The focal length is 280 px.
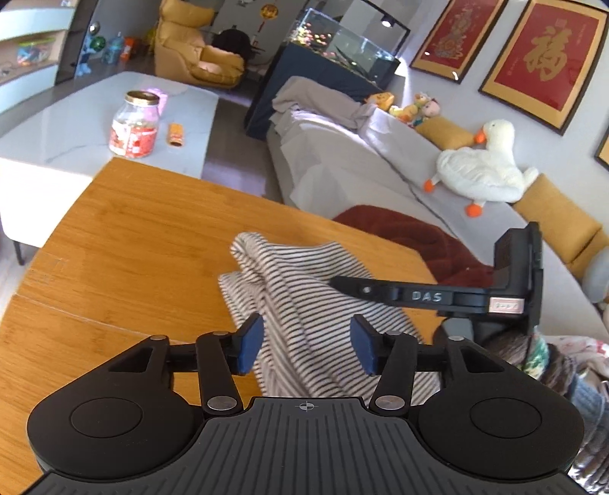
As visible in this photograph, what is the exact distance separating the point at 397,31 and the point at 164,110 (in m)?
2.60

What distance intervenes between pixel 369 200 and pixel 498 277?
2.495 ft

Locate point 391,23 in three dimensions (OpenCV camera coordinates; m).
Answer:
(0.805, -2.126, 1.928)

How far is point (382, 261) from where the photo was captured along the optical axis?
1.538ft

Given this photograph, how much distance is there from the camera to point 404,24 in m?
2.15

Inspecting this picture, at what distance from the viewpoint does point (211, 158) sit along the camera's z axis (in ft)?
5.34

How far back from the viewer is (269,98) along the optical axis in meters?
2.07

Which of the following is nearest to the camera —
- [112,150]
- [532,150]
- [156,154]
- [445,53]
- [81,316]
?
[81,316]

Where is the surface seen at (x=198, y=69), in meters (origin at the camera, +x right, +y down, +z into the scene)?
(-0.774, -1.333, 1.671)

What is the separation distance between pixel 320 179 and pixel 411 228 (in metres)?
0.50

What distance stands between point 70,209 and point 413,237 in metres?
0.72

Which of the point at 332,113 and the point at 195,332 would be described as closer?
the point at 195,332

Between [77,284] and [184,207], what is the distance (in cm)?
17.4

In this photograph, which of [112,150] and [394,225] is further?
[394,225]

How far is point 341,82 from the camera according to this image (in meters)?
2.08

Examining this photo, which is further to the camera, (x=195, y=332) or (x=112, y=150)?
(x=112, y=150)

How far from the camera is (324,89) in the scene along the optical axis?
197.8cm

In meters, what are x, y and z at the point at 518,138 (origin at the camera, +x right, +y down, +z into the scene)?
(1.152, -0.614, 1.130)

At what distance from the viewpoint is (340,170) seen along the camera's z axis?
3.630ft

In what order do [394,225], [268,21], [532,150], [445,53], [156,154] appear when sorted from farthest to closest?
[268,21]
[445,53]
[532,150]
[394,225]
[156,154]

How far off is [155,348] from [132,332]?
128 mm

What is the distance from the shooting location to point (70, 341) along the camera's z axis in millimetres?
149

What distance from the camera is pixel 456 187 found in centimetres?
116.1
